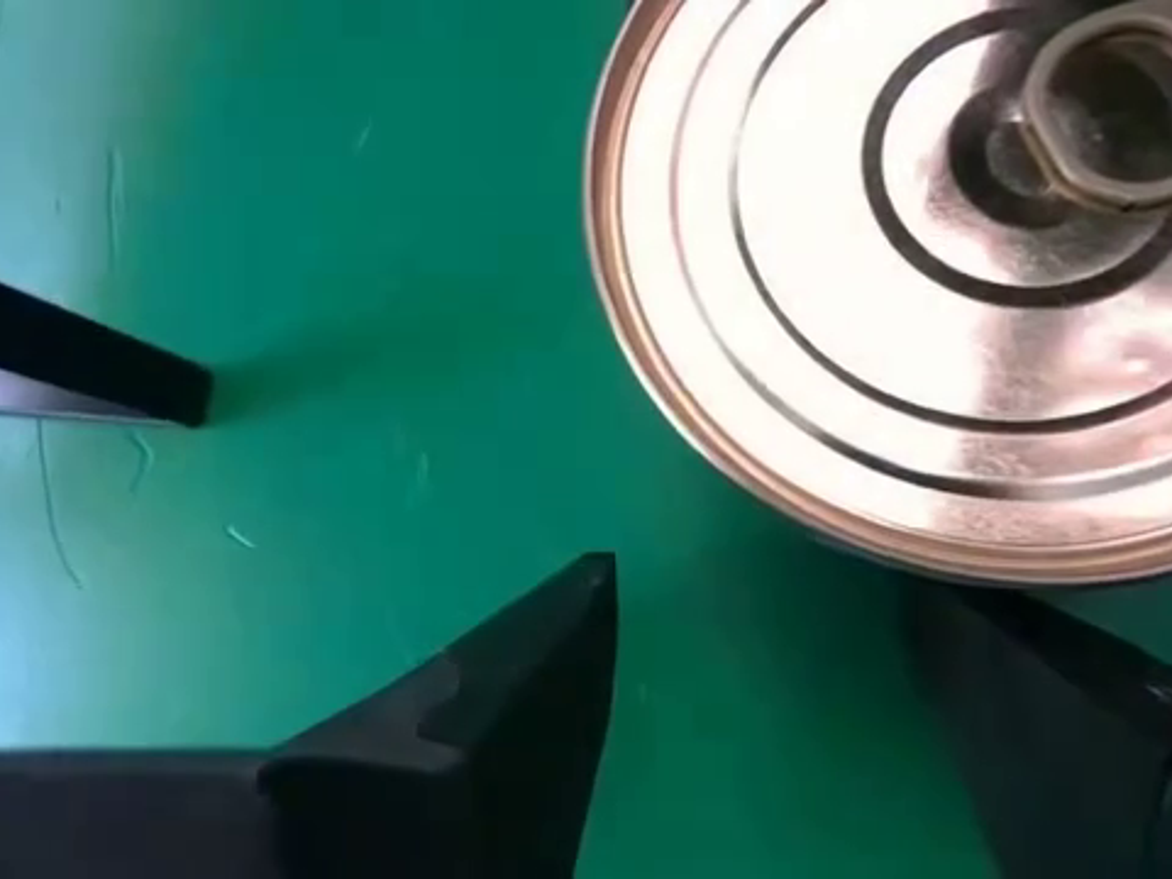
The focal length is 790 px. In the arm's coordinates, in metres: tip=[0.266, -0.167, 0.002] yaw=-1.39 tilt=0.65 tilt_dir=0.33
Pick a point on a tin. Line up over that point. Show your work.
Tin: pixel (1141, 362)
Going straight down, the gripper lands at: (774, 589)
Gap right in the picture: about 0.040 m
Gap up in the picture: about 0.018 m
Picture right, in the arm's axes = (cos(yaw), sin(yaw)) = (cos(-1.39), sin(-1.39)) = (0.180, -0.984)
Picture up, in the arm's axes = (-sin(yaw), cos(yaw)) = (0.984, 0.180)
Move = gap right * picture right + gap up * picture up = 0.040 * (0.180, -0.984) + 0.018 * (0.984, 0.180) = (0.025, -0.036) m
New position = tip + move = (0.266, -0.167) + (0.025, -0.036) = (0.291, -0.203) m
Length of the move = sqrt(0.025^2 + (-0.036)^2) = 0.044 m
Lined up to begin with (within 0.02 m)? 0.044 >= 0.02, so no
